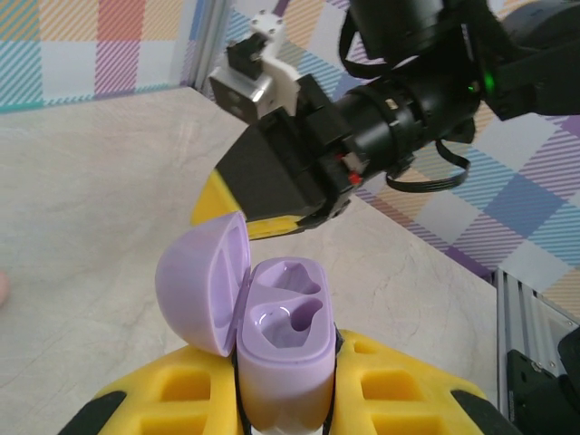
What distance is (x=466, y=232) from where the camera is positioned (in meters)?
0.670

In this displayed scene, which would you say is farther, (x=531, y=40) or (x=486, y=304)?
(x=486, y=304)

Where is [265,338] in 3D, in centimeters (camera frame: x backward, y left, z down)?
(-7.4, 0.4, 2.5)

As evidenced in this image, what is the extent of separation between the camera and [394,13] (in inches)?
8.01

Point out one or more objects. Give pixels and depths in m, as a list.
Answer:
- open purple charging case (282, 336): 0.075 m

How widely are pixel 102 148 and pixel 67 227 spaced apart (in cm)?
15.9

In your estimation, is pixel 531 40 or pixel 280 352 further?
pixel 531 40

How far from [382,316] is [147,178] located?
1.167 feet

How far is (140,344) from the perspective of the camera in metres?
0.306

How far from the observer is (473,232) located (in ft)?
2.181

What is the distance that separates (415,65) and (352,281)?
311mm

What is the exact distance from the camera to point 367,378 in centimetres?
6.8

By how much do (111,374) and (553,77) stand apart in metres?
0.356

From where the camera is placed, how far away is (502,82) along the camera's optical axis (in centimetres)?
19.6

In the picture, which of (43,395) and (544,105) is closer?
(544,105)

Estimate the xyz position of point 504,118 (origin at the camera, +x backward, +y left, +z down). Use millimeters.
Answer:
(-209, -130, -59)

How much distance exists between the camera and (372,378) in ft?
0.223

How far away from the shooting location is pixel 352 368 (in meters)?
0.068
